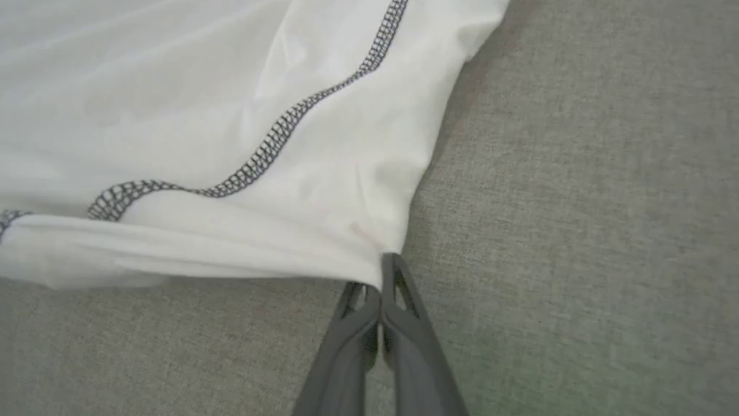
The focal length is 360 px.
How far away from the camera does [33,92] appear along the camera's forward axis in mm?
228

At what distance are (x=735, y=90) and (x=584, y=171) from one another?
0.062 m

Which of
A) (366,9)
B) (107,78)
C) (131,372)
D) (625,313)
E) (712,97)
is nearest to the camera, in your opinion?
(625,313)

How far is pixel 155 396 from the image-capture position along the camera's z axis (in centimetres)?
13.7

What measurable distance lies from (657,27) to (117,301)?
260mm

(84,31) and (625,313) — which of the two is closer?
(625,313)

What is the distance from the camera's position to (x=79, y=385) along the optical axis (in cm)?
15.2

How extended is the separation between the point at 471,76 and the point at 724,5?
10.7 cm

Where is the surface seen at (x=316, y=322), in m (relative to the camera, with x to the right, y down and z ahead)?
(-0.019, 0.042, 0.128)

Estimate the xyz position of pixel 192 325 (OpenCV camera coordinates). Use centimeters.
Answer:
(-7.1, 4.8, 14.4)

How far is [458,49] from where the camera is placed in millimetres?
153

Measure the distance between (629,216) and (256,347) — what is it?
0.449 feet

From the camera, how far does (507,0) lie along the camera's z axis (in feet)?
0.539

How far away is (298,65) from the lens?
17.8 cm

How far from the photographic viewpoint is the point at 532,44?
0.523ft

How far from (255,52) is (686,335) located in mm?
219

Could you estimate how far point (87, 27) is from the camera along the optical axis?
0.253 m

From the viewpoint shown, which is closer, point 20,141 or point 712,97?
point 712,97

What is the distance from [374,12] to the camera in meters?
0.180

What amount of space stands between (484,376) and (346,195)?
75 mm

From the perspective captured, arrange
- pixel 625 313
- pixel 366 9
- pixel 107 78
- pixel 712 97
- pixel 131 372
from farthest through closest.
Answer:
1. pixel 107 78
2. pixel 366 9
3. pixel 131 372
4. pixel 712 97
5. pixel 625 313

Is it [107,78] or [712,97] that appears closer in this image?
[712,97]

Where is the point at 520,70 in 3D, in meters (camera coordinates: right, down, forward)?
(0.063, -0.057, 0.154)
